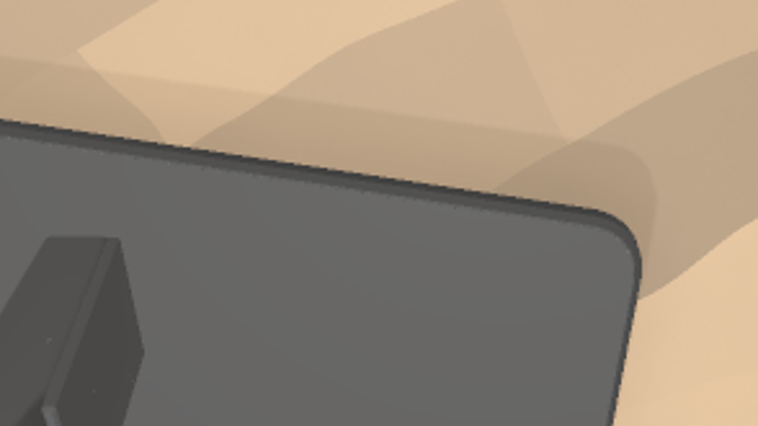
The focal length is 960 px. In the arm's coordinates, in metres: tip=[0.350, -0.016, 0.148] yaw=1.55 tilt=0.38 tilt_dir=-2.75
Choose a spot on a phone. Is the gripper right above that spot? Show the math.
Phone: pixel (295, 321)
Where the gripper would land: (506, 161)
Offset right in the image ≈ -0.042 m
Offset up in the image ≈ -0.034 m
Image right, in the arm's axes = (cos(yaw), sin(yaw)) = (cos(1.55), sin(1.55)) = (0.021, 1.000)
Image up, in the arm's axes = (-sin(yaw), cos(yaw)) = (-1.000, 0.021)
Move = offset right * image right + offset up * image up = -0.042 * (0.021, 1.000) + (-0.034) * (-1.000, 0.021) = (0.033, -0.043) m
Target = tip + move = (0.350, -0.016) + (0.033, -0.043) = (0.383, -0.059) m
Length of the move = sqrt(0.033^2 + (-0.043)^2) = 0.054 m
Lined up (within 0.02 m)? 0.054 >= 0.02, so no
